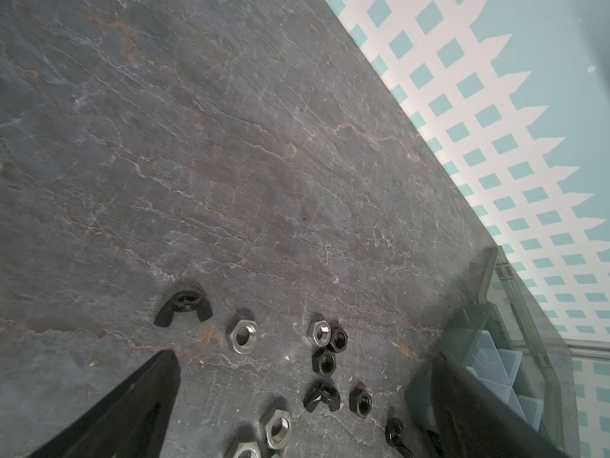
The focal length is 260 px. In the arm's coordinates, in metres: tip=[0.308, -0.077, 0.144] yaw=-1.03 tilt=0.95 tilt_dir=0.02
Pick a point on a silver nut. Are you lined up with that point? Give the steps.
Silver nut: at (244, 336)
Spot straight below the gripper: (205, 339)
Error right in the image ≈ 0.031 m
Error up in the image ≈ 0.000 m
Image right, in the arm's axes = (cos(yaw), sin(yaw)) = (cos(-1.03), sin(-1.03)) = (0.515, -0.857)
Image up, in the arm's axes = (-sin(yaw), cos(yaw)) = (0.857, 0.515)
Move = error right · image right + error up · image up = 0.031 · (0.515, -0.857) + 0.000 · (0.857, 0.515) = (0.016, -0.027) m
Target = tip + move = (0.308, -0.077) + (0.016, -0.027) = (0.324, -0.104) m
Length of the move = √(0.016² + (-0.027)²) = 0.031 m
Lined up (within 0.02 m)? 0.031 ≥ 0.02, so no
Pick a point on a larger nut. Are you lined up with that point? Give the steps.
Larger nut: at (320, 331)
Spot straight below the gripper: (205, 339)
Error right in the image ≈ 0.109 m
Error up in the image ≈ 0.001 m
Image right, in the arm's axes = (cos(yaw), sin(yaw)) = (cos(-1.03), sin(-1.03)) = (0.515, -0.857)
Image up, in the arm's axes = (-sin(yaw), cos(yaw)) = (0.857, 0.515)
Move = error right · image right + error up · image up = 0.109 · (0.515, -0.857) + 0.001 · (0.857, 0.515) = (0.057, -0.093) m
Target = tip + move = (0.308, -0.077) + (0.057, -0.093) = (0.365, -0.170) m
Length of the move = √(0.057² + (-0.093)²) = 0.109 m
Lined up (within 0.02 m)? 0.109 ≥ 0.02, so no
